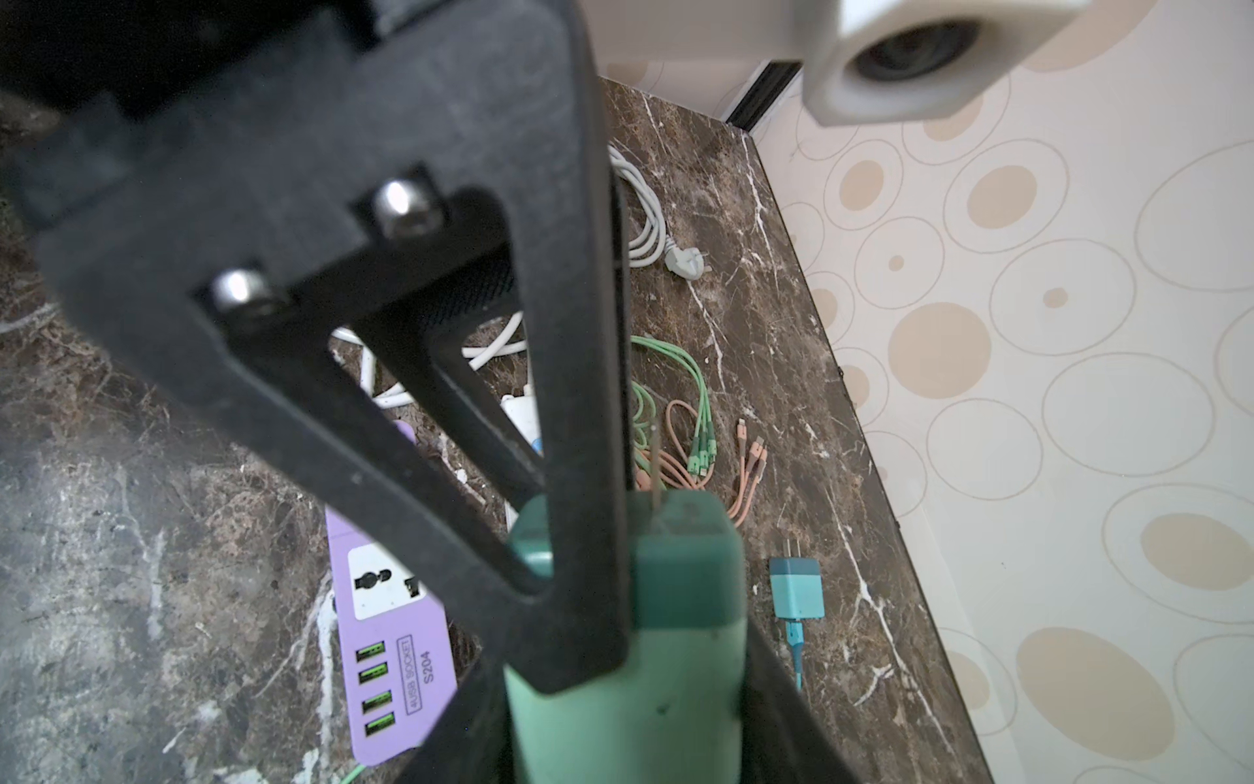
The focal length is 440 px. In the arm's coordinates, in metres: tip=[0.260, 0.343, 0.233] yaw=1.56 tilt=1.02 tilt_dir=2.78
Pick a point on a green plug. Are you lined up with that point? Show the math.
Green plug: at (625, 679)
Where the gripper would land, going straight down: (621, 639)
Gap right in the picture ≈ -0.012 m
Gap up in the picture ≈ -0.004 m
Picture right, in the arm's axes = (cos(yaw), sin(yaw)) = (cos(1.56), sin(1.56)) = (0.011, 1.000)
Picture up, in the arm's axes = (-sin(yaw), cos(yaw)) = (-1.000, 0.011)
Move = gap right × picture right + gap up × picture up = -0.012 × (0.011, 1.000) + (-0.004) × (-1.000, 0.011) = (0.004, -0.012) m
Target = tip + move = (0.260, 0.343) + (0.004, -0.012) = (0.264, 0.331) m
Length of the move = √(0.004² + (-0.012)²) = 0.013 m
Lined up (within 0.02 m)? 0.013 < 0.02, so yes
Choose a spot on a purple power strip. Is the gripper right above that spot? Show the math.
Purple power strip: at (388, 637)
Where the gripper would land, going straight down: (621, 639)
Gap right in the picture ≈ -0.032 m
Gap up in the picture ≈ -0.003 m
Picture right, in the arm's axes = (cos(yaw), sin(yaw)) = (cos(1.56), sin(1.56)) = (0.011, 1.000)
Picture up, in the arm's axes = (-sin(yaw), cos(yaw)) = (-1.000, 0.011)
Move = gap right × picture right + gap up × picture up = -0.032 × (0.011, 1.000) + (-0.003) × (-1.000, 0.011) = (0.003, -0.032) m
Target = tip + move = (0.260, 0.343) + (0.003, -0.032) = (0.263, 0.311) m
Length of the move = √(0.003² + (-0.032)²) = 0.032 m
Lined up (within 0.02 m)? 0.032 ≥ 0.02, so no
